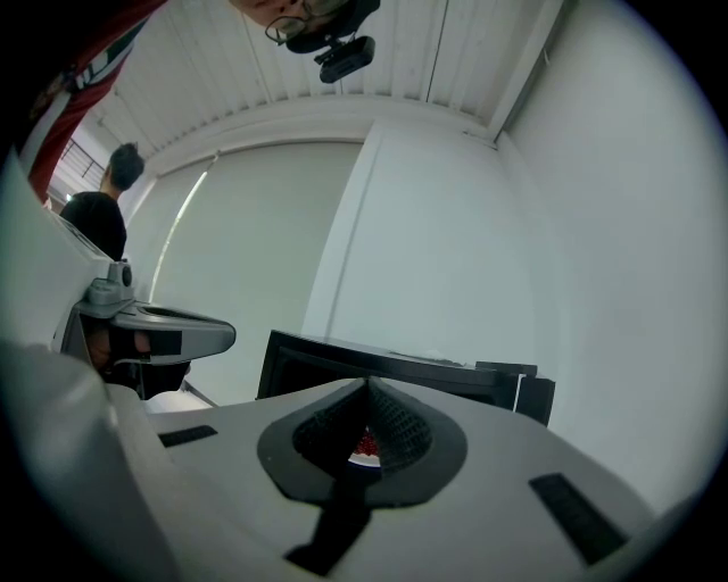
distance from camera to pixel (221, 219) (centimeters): 115.8
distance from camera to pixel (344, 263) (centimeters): 76.7
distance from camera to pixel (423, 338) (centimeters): 65.4
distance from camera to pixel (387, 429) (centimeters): 8.0
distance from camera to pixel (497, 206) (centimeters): 94.1
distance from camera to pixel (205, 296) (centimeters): 93.4
